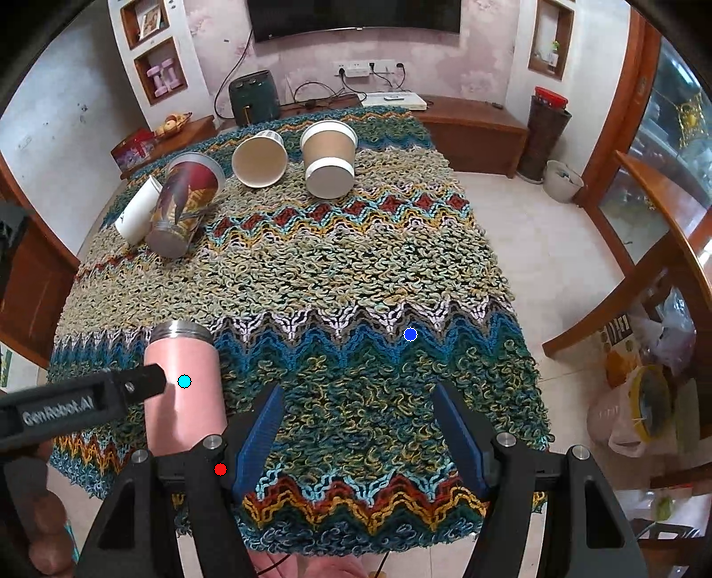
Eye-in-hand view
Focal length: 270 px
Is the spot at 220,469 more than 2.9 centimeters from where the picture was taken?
Yep
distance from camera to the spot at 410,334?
21.6 centimeters
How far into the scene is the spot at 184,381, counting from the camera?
15.1 centimeters
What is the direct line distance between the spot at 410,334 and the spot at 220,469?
17.6 centimeters
